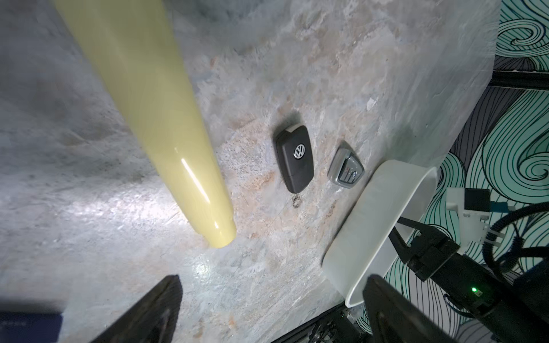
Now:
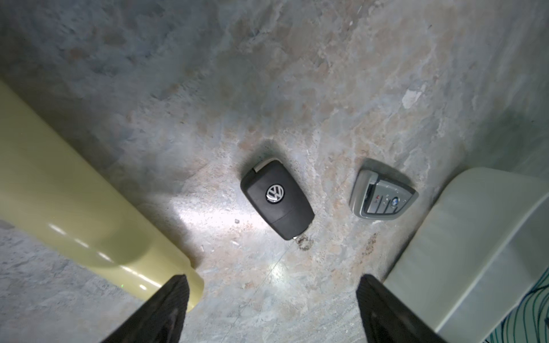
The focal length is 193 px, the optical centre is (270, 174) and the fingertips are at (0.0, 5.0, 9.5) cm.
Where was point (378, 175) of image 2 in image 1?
[350, 152]
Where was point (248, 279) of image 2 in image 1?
[254, 229]
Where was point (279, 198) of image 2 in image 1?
[301, 155]
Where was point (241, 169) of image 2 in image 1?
[274, 129]
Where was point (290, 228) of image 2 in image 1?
[299, 183]
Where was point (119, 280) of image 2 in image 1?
[190, 216]
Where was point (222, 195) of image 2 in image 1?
[257, 149]
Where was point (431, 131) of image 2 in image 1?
[375, 130]
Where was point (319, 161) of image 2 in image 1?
[319, 135]
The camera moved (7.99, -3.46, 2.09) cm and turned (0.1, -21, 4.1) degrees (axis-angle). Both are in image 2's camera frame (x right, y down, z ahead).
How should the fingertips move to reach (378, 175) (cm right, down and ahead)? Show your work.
Match in image 1: (350, 152)
Lens distortion: small
Corrected for the turn = (350, 152) rotated by (-0.1, 21, -4.1) degrees = (451, 136)
Parallax in x = 451 − 378 = 73 px
Pixels from centre = 451 − 270 = 181 px
Depth = (focal length × move right − pixels from centre × move ahead) ÷ parallax = (193 × 7.99 − 181 × 2.09) ÷ 73 = (1542.07 − 378.29) ÷ 73 = 1163.78 ÷ 73 = 15.9 cm
Right of the camera = (x − centre x) × depth ÷ focal length = (378 − 270) × 15.9 ÷ 193 = 8.9 cm
Down from the camera = (y − centre y) × depth ÷ focal length = (175 − 174) × 15.9 ÷ 193 = 0.1 cm
From the fingertips = (right, down, depth) − fingertips = (8.9, 0.1, 15.9) − (0.0, 5.0, 9.5) = (8.9, -4.9, 6.4) cm
Between the fingers? no
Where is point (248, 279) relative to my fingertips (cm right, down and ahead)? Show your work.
Match in image 1: (254, 229)
Lens distortion: small
Corrected for the turn = (254, 229) rotated by (-0.1, 21, -4.1) degrees = (331, 230)
Parallax in x = 331 − 248 = 83 px
Pixels from centre = 331 − 270 = 61 px
Depth = (focal length × move right − pixels from centre × move ahead) ÷ parallax = (193 × 7.99 − 61 × 2.09) ÷ 83 = (1542.07 − 127.49) ÷ 83 = 1414.58 ÷ 83 = 17.0 cm
Right of the camera ≈ -2.0 cm
Down from the camera ≈ 8.7 cm
From the fingertips = (right, down, depth) − fingertips = (-2.0, 8.7, 17.0) − (0.0, 5.0, 9.5) = (-2.0, 3.7, 7.5) cm
Between the fingers? no
